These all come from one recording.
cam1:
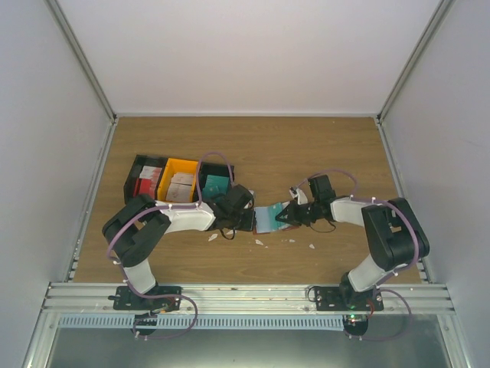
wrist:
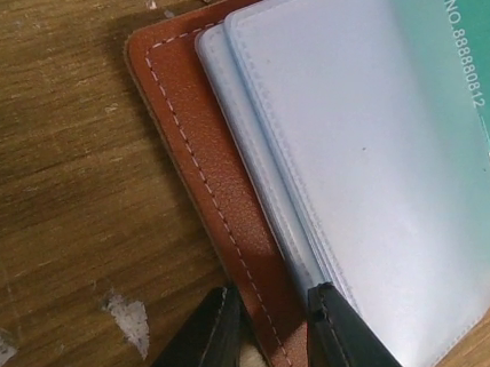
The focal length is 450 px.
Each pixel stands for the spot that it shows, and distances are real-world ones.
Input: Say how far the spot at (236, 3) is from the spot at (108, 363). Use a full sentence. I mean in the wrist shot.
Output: The spot at (236, 3) and the spot at (108, 363) are 7.7 cm apart.
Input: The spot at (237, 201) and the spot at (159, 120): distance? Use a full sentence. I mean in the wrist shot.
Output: The spot at (237, 201) and the spot at (159, 120) sit about 2.3 cm from each other.
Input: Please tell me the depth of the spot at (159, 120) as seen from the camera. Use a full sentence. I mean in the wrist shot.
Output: The spot at (159, 120) sits 8.7 cm from the camera.
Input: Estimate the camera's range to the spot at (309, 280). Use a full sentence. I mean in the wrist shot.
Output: The depth of the spot at (309, 280) is 9.7 cm.
